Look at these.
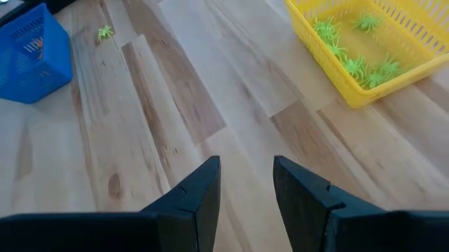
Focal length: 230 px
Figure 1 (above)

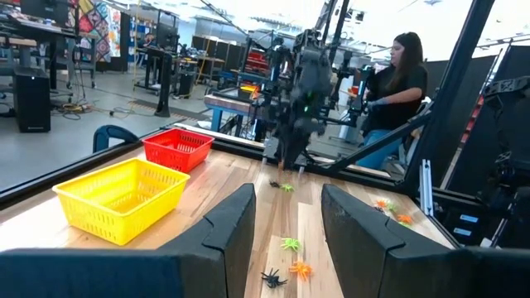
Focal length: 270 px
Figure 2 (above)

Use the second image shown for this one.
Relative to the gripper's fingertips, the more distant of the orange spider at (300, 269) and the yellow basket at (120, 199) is the yellow basket.
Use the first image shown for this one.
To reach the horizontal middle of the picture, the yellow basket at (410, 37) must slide left.
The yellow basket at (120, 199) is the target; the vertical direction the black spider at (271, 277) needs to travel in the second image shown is up.
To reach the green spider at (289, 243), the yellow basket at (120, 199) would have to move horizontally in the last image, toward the right.
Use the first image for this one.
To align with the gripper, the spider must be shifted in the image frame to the left.
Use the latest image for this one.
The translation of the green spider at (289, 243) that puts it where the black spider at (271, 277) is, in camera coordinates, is 2.9 cm left, 1.7 cm down and 7.9 cm back.
